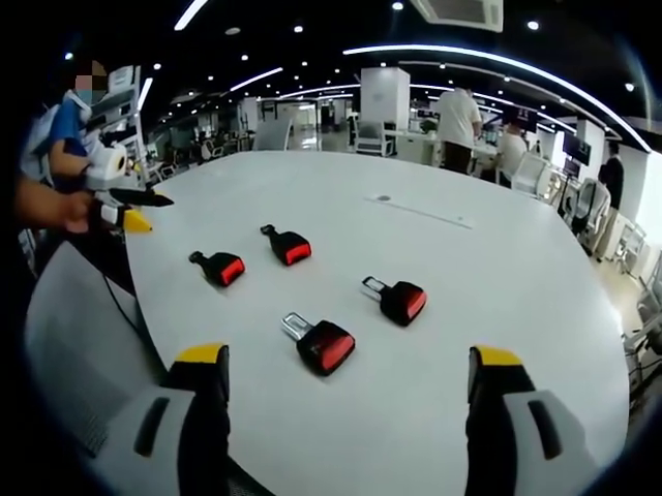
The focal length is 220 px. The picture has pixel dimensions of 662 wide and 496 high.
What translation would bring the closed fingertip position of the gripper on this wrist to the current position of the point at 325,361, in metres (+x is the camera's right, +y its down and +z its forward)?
(-0.018, 0.044, 0.069)

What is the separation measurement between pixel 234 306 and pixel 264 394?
0.141m

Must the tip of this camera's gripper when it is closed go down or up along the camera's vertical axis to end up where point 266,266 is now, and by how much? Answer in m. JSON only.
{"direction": "up", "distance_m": 0.039}

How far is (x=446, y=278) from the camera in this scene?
31.9cm

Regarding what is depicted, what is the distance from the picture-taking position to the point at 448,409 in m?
0.157

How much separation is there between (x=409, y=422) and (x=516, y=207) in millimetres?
807

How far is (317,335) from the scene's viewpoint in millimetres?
216

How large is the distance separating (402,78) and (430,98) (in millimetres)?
1549

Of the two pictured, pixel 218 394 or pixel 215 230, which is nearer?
pixel 218 394

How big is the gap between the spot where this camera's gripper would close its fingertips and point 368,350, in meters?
0.116

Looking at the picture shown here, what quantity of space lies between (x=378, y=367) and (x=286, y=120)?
5.894 ft

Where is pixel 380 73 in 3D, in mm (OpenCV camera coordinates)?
(996, -4359, 3934)

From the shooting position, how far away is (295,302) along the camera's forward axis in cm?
28.9

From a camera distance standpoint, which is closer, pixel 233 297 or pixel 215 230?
pixel 233 297

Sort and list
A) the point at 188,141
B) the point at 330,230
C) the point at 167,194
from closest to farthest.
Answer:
1. the point at 330,230
2. the point at 167,194
3. the point at 188,141

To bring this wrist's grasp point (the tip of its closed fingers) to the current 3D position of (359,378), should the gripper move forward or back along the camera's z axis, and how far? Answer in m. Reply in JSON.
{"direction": "forward", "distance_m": 0.073}

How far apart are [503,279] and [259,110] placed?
734.8 centimetres

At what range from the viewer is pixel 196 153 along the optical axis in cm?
442.4

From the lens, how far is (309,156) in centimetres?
117.7

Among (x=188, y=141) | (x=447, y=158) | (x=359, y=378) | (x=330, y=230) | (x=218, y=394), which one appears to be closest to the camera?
(x=218, y=394)

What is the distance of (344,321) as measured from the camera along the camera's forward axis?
0.261 meters

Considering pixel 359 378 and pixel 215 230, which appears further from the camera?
pixel 215 230

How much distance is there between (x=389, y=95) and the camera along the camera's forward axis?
412.6 centimetres

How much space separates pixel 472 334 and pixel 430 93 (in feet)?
23.677

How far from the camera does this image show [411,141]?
9.438 feet

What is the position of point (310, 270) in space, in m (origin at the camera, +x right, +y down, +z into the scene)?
(-0.045, 0.028, 0.345)

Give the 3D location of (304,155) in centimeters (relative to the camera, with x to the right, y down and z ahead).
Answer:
(-21.0, -59.0, 122.5)
